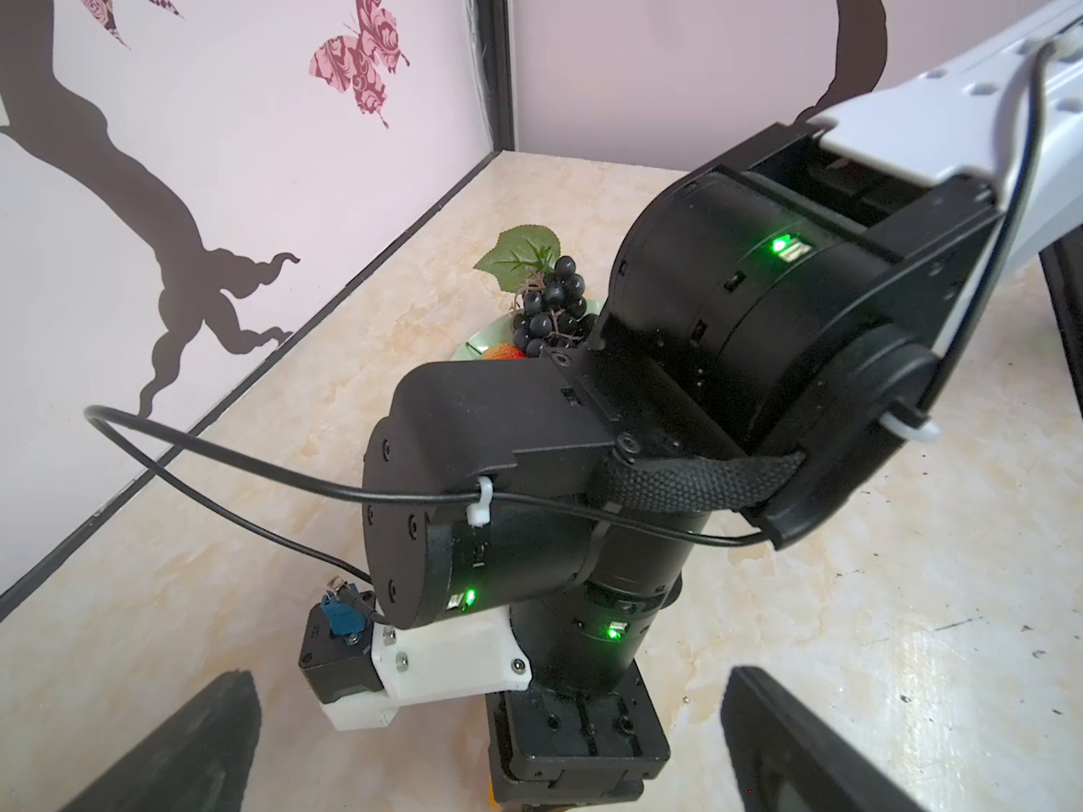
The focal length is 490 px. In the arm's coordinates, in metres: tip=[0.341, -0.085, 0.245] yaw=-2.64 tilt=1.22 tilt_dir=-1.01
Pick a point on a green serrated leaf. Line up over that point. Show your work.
Green serrated leaf: pixel (516, 255)
Going straight down, the gripper lands at: (533, 806)
Gap right in the image: about 0.015 m (measured in the arm's xy plane; from this camera angle, the point appears left of the landing spot)
Gap up in the image: about 0.371 m
Image right, in the arm's axes = (cos(yaw), sin(yaw)) = (cos(-2.64), sin(-2.64)) = (-0.877, -0.481)
Image up, in the arm's axes = (-sin(yaw), cos(yaw)) = (0.481, -0.877)
Move = gap right * image right + gap up * image up = 0.015 * (-0.877, -0.481) + 0.371 * (0.481, -0.877) = (0.165, -0.333) m
New position = tip + move = (0.341, -0.085) + (0.165, -0.333) = (0.506, -0.418) m
Distance to move = sqrt(0.165^2 + (-0.333)^2) = 0.372 m
Lined up before moving (within 0.02 m)? 0.372 >= 0.02, so no
